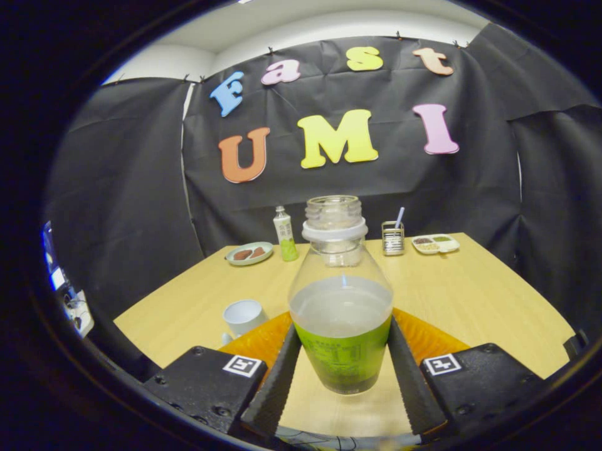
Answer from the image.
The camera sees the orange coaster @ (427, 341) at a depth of 72 mm.
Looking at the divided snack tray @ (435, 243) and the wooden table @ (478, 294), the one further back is the divided snack tray.
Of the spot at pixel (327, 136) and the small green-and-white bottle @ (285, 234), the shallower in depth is the small green-and-white bottle @ (285, 234).
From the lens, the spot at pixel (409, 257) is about 542 mm away.
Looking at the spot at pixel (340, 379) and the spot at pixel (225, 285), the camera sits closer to the spot at pixel (340, 379).
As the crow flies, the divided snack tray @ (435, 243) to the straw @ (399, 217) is 164 mm.
